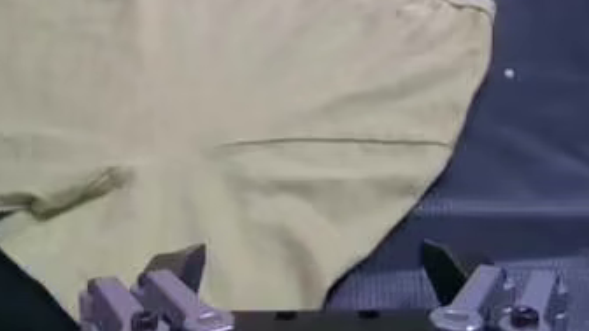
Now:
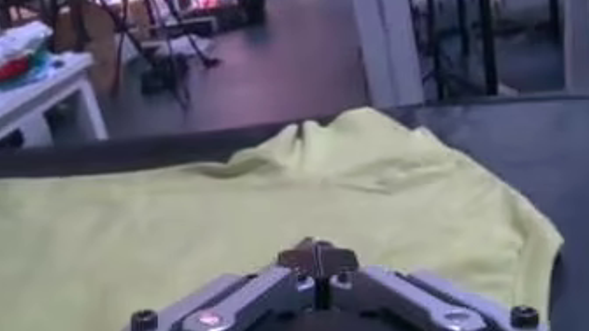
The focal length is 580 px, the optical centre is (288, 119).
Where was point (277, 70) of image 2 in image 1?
out of view
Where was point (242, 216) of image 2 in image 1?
out of view
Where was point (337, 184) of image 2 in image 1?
out of view
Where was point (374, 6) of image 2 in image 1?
out of view
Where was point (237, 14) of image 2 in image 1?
out of view
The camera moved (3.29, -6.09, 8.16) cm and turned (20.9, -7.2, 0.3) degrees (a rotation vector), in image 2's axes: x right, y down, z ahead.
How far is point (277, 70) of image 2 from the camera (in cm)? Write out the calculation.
Same point in image 1: out of view, so can't triangulate
Estimated depth ≈ 383.7 cm
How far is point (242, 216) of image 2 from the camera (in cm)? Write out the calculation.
Same point in image 1: out of view, so can't triangulate
Estimated depth ≈ 47.4 cm
